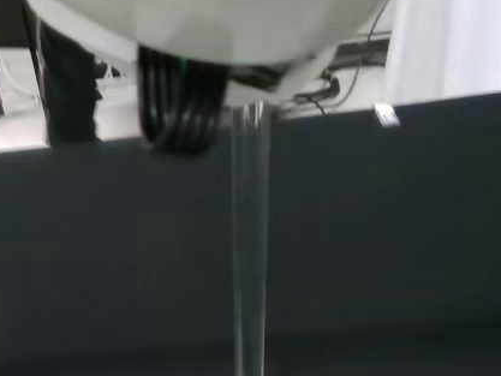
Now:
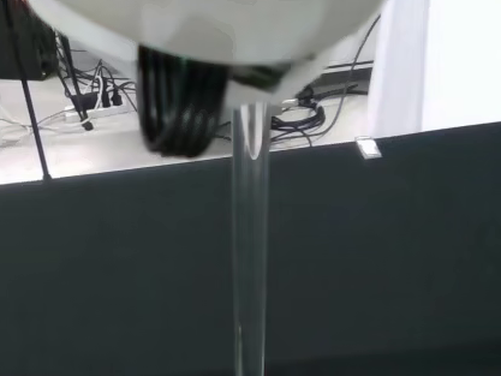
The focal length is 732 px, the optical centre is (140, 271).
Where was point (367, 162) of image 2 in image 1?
[383, 131]
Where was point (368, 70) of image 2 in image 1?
[385, 41]
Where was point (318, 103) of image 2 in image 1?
[333, 75]
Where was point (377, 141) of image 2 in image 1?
[395, 108]
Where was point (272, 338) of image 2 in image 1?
[279, 308]
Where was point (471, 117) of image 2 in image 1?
[490, 87]
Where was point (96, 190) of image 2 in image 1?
[101, 156]
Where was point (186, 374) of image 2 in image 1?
[189, 344]
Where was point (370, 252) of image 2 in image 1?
[383, 221]
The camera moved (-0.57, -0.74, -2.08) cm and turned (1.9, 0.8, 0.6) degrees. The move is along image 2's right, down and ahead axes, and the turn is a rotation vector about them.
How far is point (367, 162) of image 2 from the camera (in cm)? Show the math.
Same point in image 1: (383, 131)
Lens distortion: small
Corrected for the turn = (383, 131) rotated by (-1.9, -0.8, -0.6) degrees = (369, 154)
Disparity in y = 154 - 162 = -8 px, too small to triangulate
Estimated depth ≈ 79.7 cm
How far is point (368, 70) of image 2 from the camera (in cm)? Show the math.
Same point in image 1: (385, 41)
Lens distortion: small
Corrected for the turn = (385, 41) rotated by (-1.9, -0.8, -0.6) degrees = (369, 66)
Disparity in y = 66 - 70 = -4 px, too small to triangulate
Estimated depth ≈ 264.1 cm
